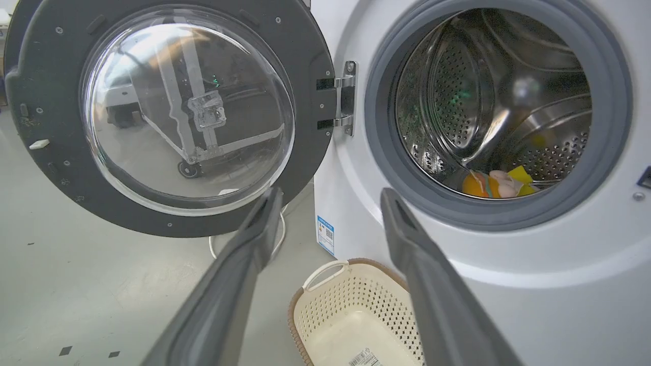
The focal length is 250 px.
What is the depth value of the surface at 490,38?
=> 0.566 m
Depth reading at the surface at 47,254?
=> 0.778 m
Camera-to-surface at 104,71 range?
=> 0.296 m
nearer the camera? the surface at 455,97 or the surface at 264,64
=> The surface at 264,64
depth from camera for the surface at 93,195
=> 0.370 m
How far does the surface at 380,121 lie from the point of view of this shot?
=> 0.469 m
